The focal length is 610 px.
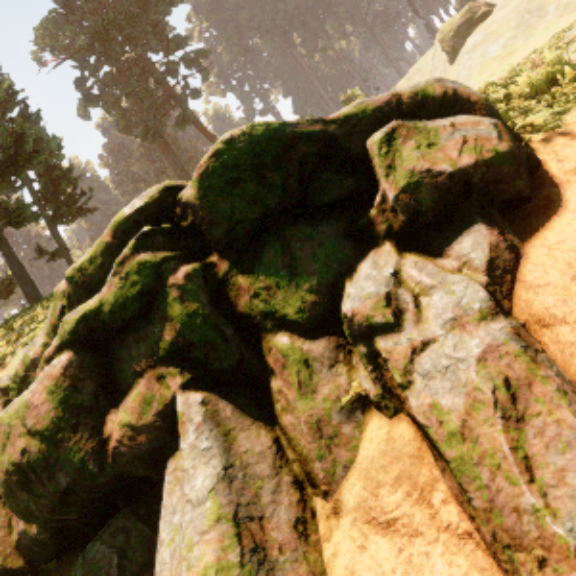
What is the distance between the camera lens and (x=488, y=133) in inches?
261

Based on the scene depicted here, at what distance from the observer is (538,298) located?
5905 mm

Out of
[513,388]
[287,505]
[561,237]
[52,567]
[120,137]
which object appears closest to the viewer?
[513,388]

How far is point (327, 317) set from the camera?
7077mm

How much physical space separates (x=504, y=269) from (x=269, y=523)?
3352 millimetres

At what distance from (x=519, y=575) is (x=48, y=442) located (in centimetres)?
572

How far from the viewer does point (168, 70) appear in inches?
1713

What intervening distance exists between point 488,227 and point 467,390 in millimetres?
1882

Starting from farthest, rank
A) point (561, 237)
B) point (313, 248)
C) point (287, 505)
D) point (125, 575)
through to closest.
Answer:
point (125, 575) → point (313, 248) → point (287, 505) → point (561, 237)

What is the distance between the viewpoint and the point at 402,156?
21.9ft

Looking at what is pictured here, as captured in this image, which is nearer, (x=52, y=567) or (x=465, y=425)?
(x=465, y=425)

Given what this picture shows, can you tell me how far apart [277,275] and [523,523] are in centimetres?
354

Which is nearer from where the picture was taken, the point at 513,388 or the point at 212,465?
the point at 513,388

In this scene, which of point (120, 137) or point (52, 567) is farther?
point (120, 137)

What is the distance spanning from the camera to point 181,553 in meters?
6.51

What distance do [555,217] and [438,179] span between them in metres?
1.31

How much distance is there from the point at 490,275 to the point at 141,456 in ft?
15.7

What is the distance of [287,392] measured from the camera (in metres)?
7.16

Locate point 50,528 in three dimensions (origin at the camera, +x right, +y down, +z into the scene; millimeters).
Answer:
(-3323, 3271, 9997)

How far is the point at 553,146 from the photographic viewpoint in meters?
7.28

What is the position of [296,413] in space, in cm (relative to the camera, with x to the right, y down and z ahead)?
(13, 126, 702)

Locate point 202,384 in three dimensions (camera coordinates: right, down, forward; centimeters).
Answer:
(-97, 105, 773)

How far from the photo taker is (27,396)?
8696mm
